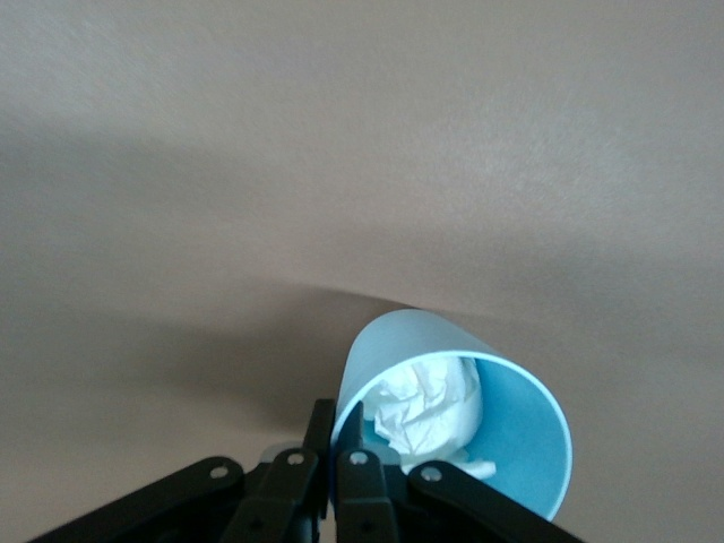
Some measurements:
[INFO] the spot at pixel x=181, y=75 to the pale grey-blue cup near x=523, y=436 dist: 19.3cm
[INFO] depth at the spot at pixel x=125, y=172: 18.0cm
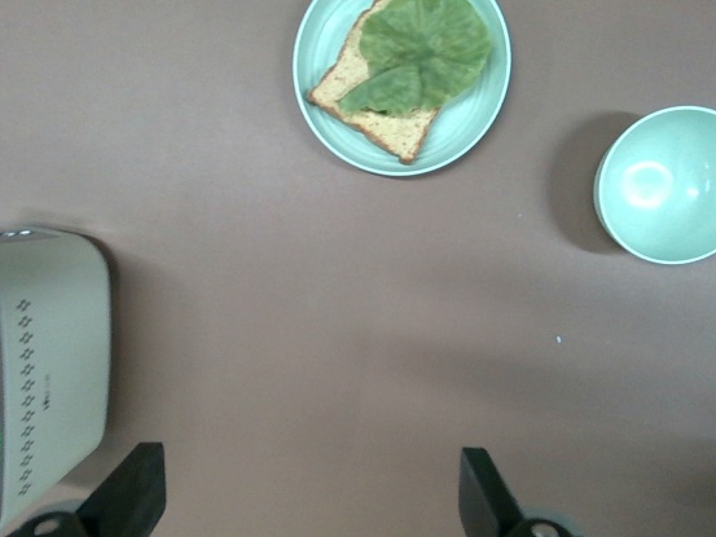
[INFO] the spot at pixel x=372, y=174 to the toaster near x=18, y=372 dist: 35.0cm
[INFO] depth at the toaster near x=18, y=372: 37.8cm
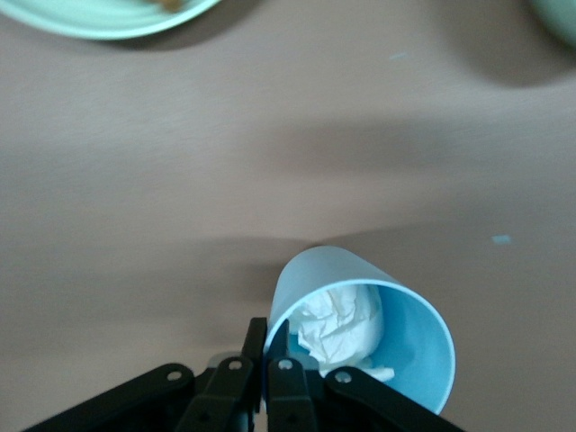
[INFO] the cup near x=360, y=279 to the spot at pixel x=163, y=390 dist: 8.0cm
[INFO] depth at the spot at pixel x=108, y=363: 24.0cm
